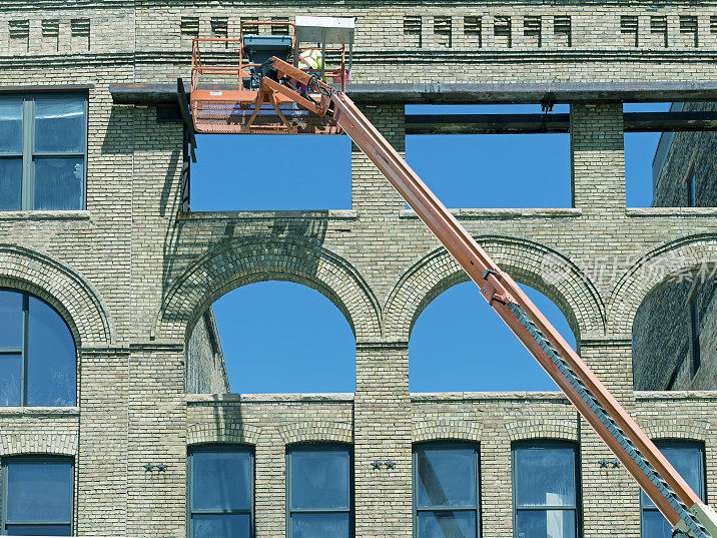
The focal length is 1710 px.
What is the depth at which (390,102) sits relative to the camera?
31.7 metres

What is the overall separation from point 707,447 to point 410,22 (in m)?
9.64

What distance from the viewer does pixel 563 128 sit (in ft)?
108

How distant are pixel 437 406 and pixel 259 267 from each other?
4.11 m

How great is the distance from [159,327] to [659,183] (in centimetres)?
1863

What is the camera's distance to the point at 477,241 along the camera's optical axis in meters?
31.0

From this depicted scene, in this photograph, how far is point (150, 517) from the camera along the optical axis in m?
29.9

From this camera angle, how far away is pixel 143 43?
106ft

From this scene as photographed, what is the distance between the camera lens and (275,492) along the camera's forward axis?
30.0 metres

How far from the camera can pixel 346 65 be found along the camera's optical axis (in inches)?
1264

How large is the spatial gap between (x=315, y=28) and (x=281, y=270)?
449cm

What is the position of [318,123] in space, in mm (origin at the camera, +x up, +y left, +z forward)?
(2671, 728, 31439)

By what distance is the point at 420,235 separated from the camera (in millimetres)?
31232

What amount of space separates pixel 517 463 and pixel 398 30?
844 cm

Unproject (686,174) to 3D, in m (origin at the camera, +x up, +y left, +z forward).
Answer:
(2.26, -7.88, 41.04)

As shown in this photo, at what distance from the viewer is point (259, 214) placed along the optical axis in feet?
103

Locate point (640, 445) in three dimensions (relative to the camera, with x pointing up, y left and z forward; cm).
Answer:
(-265, -424, 2569)

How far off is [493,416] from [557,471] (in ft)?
4.90
